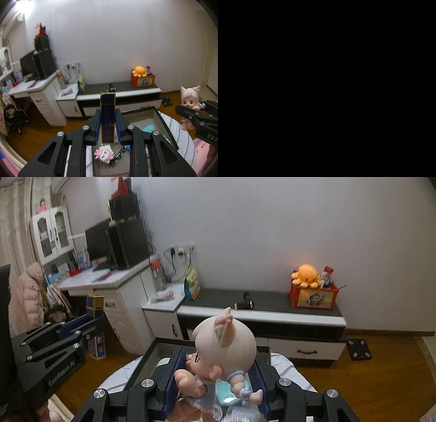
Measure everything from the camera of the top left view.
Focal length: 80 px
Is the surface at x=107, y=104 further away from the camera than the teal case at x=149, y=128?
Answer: no
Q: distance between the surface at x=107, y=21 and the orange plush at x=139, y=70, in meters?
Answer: around 0.801 meters
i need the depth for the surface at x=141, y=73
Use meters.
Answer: around 1.043 meters
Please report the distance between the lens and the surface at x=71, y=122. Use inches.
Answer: around 45.8 inches
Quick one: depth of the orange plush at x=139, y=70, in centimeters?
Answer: around 103.8 centimeters
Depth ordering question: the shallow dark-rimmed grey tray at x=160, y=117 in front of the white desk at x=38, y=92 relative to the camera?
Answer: yes
